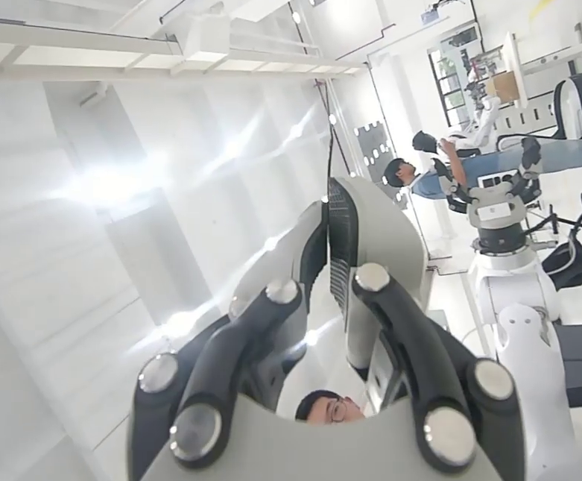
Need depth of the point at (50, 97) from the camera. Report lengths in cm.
Approx. 363.9 centimeters

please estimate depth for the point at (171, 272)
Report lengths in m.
Approx. 4.462 meters

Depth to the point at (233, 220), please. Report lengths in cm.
Approx. 517.9 centimeters

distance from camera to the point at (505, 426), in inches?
Approx. 2.5 inches

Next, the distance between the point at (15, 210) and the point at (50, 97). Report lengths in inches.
Approx. 50.0 inches

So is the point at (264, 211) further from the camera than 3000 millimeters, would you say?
Yes

